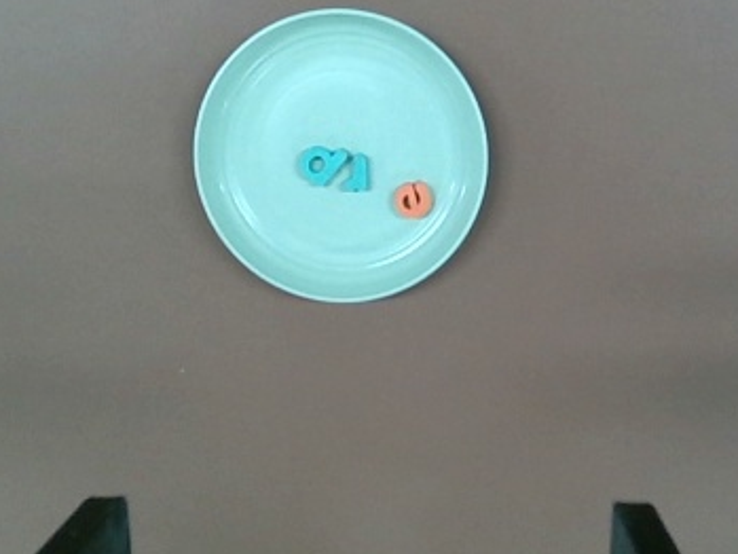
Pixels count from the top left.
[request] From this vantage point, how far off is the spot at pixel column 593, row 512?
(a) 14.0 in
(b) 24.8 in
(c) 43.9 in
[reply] b
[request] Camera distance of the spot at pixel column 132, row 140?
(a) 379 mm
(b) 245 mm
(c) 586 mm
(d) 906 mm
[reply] c
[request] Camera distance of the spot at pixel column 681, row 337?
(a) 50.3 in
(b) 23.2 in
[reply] b
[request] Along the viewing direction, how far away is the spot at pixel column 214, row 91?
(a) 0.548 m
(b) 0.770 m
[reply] a
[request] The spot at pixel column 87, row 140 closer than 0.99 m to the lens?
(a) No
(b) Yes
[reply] b
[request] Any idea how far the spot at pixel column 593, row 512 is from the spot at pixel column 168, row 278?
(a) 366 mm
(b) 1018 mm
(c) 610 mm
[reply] a
